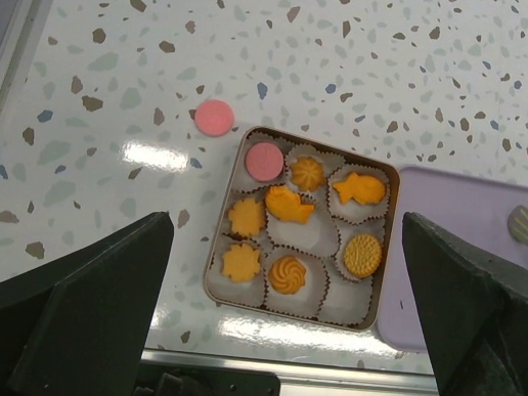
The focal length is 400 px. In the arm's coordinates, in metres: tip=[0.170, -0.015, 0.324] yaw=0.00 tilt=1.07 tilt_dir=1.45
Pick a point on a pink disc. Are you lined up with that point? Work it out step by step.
Pink disc: at (265, 160)
Going straight down, the gripper lands at: (234, 234)
Error right in the picture ~ 0.031 m
Error up in the picture ~ 0.083 m
Picture right, in the arm's axes = (cos(yaw), sin(yaw)) = (cos(0.00), sin(0.00)) = (1.000, 0.000)
Picture up, in the arm's axes = (-sin(yaw), cos(yaw)) = (0.000, 1.000)
Move = error right * picture right + error up * picture up = 0.031 * (1.000, 0.000) + 0.083 * (0.000, 1.000) = (0.031, 0.083) m
Goal = tip + move = (0.170, -0.015) + (0.031, 0.083) = (0.201, 0.068) m
Length of the move = sqrt(0.031**2 + 0.083**2) = 0.089 m
Lined up (within 0.02 m)? 0.089 >= 0.02, so no
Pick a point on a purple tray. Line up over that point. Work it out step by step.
Purple tray: at (472, 207)
Going straight down, the gripper lands at: (234, 234)
Error right in the picture ~ 0.310 m
Error up in the picture ~ 0.037 m
Picture right, in the arm's axes = (cos(yaw), sin(yaw)) = (cos(0.00), sin(0.00)) = (1.000, 0.000)
Picture up, in the arm's axes = (-sin(yaw), cos(yaw)) = (0.000, 1.000)
Move = error right * picture right + error up * picture up = 0.310 * (1.000, 0.000) + 0.037 * (0.000, 1.000) = (0.310, 0.037) m
Goal = tip + move = (0.170, -0.015) + (0.310, 0.037) = (0.480, 0.022) m
Length of the move = sqrt(0.310**2 + 0.037**2) = 0.312 m
Lined up before the move (within 0.02 m)? 0.312 >= 0.02, so no
